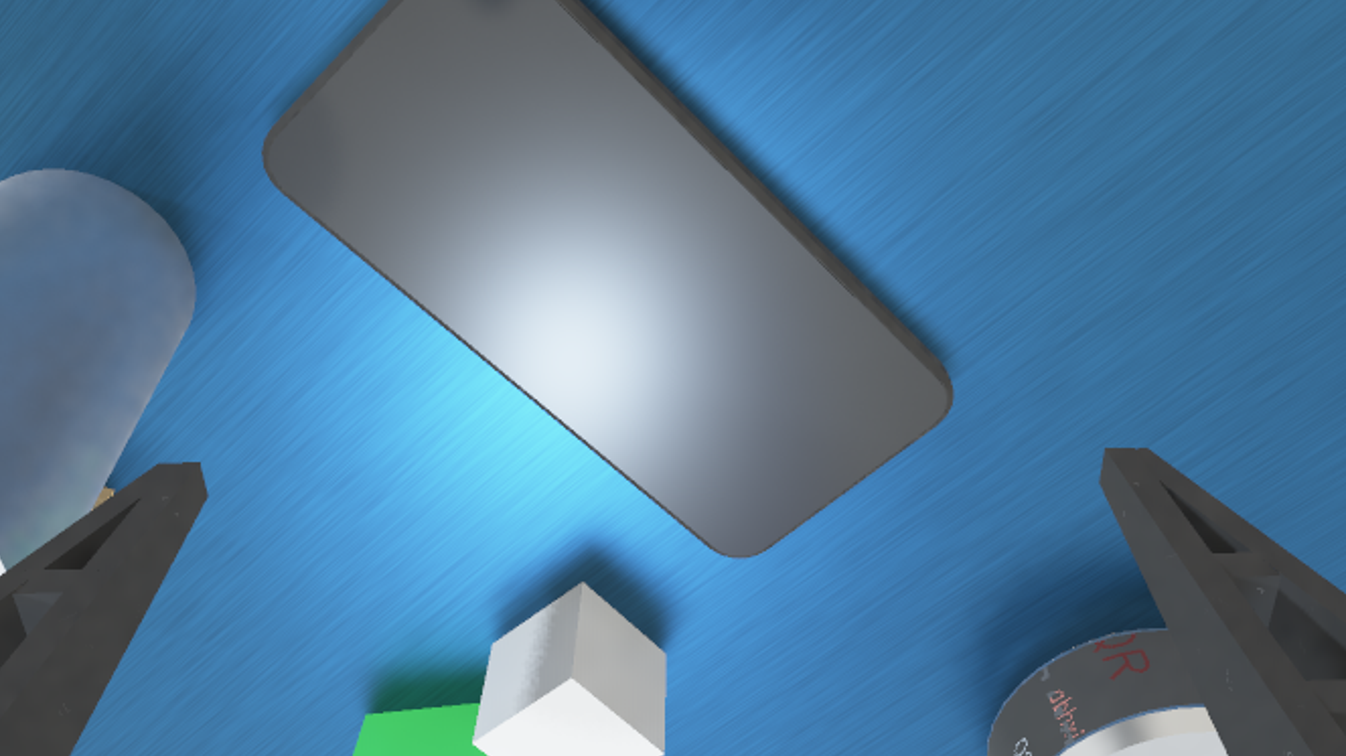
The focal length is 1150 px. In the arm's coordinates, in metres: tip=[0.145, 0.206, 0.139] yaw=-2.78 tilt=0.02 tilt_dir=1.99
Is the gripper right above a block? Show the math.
Block: at (572, 700)
Going straight down, the gripper lands at: (665, 130)
Error right in the image ≈ -0.027 m
Error up in the image ≈ -0.135 m
Image right, in the arm's axes = (cos(yaw), sin(yaw)) = (cos(-2.78), sin(-2.78)) = (-0.935, -0.354)
Image up, in the arm's axes = (-sin(yaw), cos(yaw)) = (0.354, -0.935)
Move = error right · image right + error up · image up = -0.027 · (-0.935, -0.354) + (-0.135) · (0.354, -0.935) = (-0.023, 0.136) m
New position = tip + move = (0.145, 0.206) + (-0.023, 0.136) = (0.122, 0.342) m
Distance to move = √((-0.023)² + 0.136²) = 0.138 m
Lined up (within 0.02 m)? 0.138 ≥ 0.02, so no
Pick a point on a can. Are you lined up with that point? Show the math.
Can: at (1113, 744)
Going straight down, the gripper lands at: (665, 130)
Error right in the image ≈ 0.106 m
Error up in the image ≈ -0.152 m
Image right, in the arm's axes = (cos(yaw), sin(yaw)) = (cos(-2.78), sin(-2.78)) = (-0.935, -0.354)
Image up, in the arm's axes = (-sin(yaw), cos(yaw)) = (0.354, -0.935)
Move = error right · image right + error up · image up = 0.106 · (-0.935, -0.354) + (-0.152) · (0.354, -0.935) = (-0.153, 0.105) m
New position = tip + move = (0.145, 0.206) + (-0.153, 0.105) = (-0.008, 0.311) m
Distance to move = √((-0.153)² + 0.105²) = 0.186 m
Lined up (within 0.02 m)? 0.186 ≥ 0.02, so no
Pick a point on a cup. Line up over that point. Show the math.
Cup: at (51, 355)
Going straight down, the gripper lands at: (665, 130)
Error right in the image ≈ -0.106 m
Error up in the image ≈ -0.020 m
Image right, in the arm's axes = (cos(yaw), sin(yaw)) = (cos(-2.78), sin(-2.78)) = (-0.935, -0.354)
Image up, in the arm's axes = (-sin(yaw), cos(yaw)) = (0.354, -0.935)
Move = error right · image right + error up · image up = -0.106 · (-0.935, -0.354) + (-0.020) · (0.354, -0.935) = (0.092, 0.056) m
New position = tip + move = (0.145, 0.206) + (0.092, 0.056) = (0.237, 0.262) m
Distance to move = √(0.092² + 0.056²) = 0.108 m
Lined up before the move (within 0.02 m)? 0.108 ≥ 0.02, so no
